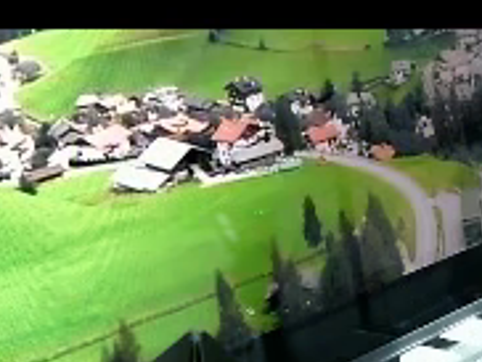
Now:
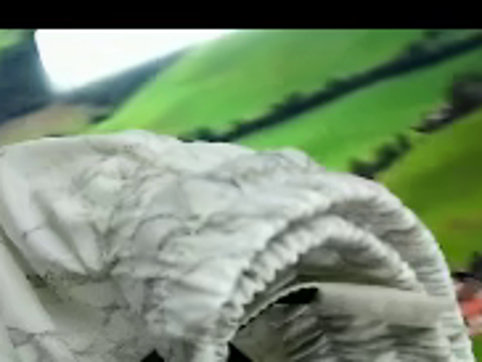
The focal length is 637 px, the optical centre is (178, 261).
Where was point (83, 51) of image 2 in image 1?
out of view
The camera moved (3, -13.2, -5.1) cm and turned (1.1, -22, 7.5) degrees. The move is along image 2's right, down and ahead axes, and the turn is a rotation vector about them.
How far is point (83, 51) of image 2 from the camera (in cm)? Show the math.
In image 1: out of view, so can't triangulate
Depth by eye ~ 35.1 cm
